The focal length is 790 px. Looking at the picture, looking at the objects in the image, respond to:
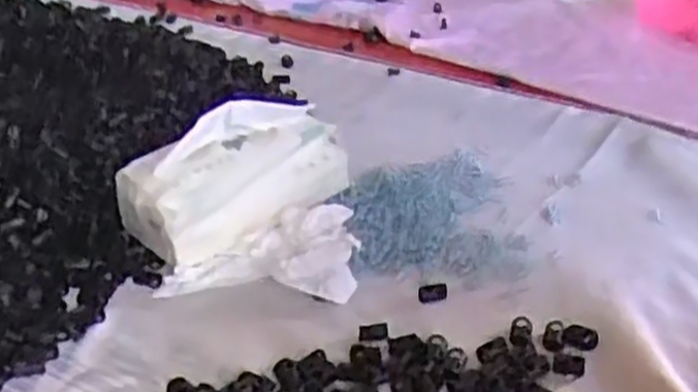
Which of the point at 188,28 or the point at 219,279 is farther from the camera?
the point at 188,28

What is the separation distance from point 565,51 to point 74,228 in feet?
2.008

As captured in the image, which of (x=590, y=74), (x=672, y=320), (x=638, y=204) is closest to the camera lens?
(x=672, y=320)

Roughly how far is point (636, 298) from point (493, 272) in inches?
4.07

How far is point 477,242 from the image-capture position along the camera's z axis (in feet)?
1.980

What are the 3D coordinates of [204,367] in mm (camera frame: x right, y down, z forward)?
(-89, 107, 512)

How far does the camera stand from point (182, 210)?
0.573 metres

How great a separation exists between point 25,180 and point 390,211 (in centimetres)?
27.9

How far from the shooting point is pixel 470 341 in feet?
1.668

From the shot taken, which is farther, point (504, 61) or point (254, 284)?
point (504, 61)

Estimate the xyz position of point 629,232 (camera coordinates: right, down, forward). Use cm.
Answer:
(22.0, 2.9, 60.4)

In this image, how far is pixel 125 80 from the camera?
75.1cm

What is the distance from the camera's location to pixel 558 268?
0.572 metres

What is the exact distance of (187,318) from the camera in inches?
21.60

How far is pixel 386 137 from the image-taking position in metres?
0.819

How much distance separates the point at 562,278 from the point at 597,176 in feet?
0.520

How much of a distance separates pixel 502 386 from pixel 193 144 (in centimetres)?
27.5

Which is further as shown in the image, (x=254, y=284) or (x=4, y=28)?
(x=4, y=28)

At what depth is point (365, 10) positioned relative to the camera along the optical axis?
41.09 inches

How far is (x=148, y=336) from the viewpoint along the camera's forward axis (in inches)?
21.31

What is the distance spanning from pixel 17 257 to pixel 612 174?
48.3cm

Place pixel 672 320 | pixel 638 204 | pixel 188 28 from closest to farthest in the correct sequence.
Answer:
pixel 672 320 → pixel 638 204 → pixel 188 28

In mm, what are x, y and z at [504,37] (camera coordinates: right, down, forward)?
(195, -199, 968)
